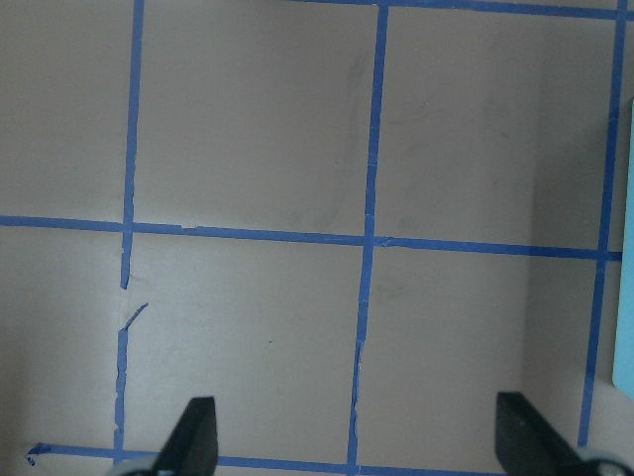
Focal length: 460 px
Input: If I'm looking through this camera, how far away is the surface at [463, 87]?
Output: Looking through the camera, the surface at [463, 87] is about 459 millimetres away.
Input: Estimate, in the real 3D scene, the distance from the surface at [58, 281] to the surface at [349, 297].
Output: The surface at [58, 281] and the surface at [349, 297] sit about 300 millimetres from each other.
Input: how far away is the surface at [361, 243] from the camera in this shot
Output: Along the camera's viewing axis, the surface at [361, 243] is 469 millimetres out.
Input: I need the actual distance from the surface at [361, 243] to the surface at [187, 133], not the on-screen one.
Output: The distance of the surface at [361, 243] from the surface at [187, 133] is about 208 millimetres.
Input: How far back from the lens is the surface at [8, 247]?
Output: The surface at [8, 247] sits 474 millimetres from the camera.
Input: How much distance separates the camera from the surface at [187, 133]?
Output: The camera is separated from the surface at [187, 133] by 465 millimetres.
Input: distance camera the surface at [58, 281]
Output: The surface at [58, 281] appears at a camera distance of 476 millimetres.
